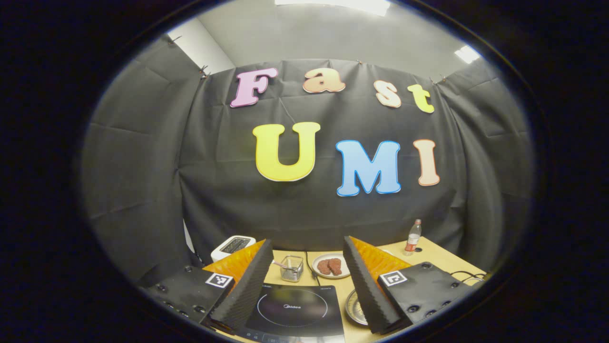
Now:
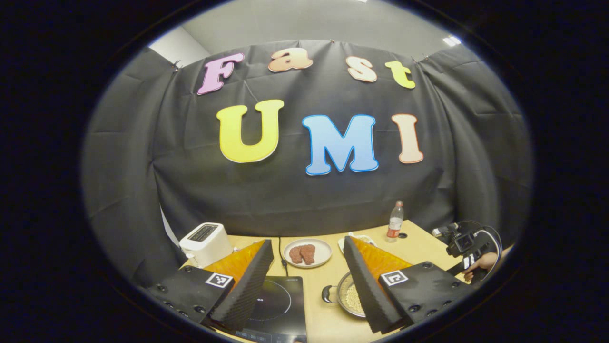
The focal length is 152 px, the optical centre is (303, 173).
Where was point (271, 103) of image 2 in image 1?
[308, 125]
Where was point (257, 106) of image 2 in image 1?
[294, 127]
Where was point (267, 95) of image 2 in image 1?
[303, 117]
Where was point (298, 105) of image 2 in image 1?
[331, 129]
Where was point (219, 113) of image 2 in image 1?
[255, 130]
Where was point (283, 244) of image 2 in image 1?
[311, 257]
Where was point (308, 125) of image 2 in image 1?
[341, 149]
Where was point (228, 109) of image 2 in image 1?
[264, 127]
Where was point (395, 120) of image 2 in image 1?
[416, 145]
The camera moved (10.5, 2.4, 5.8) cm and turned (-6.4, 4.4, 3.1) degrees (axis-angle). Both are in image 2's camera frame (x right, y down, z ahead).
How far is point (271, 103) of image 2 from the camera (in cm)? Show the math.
Same point in image 1: (308, 125)
Lens distortion: too large to triangulate
Depth ≈ 65.5 cm
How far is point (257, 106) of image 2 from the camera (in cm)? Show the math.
Same point in image 1: (294, 127)
Lens distortion: too large to triangulate
Depth ≈ 65.4 cm
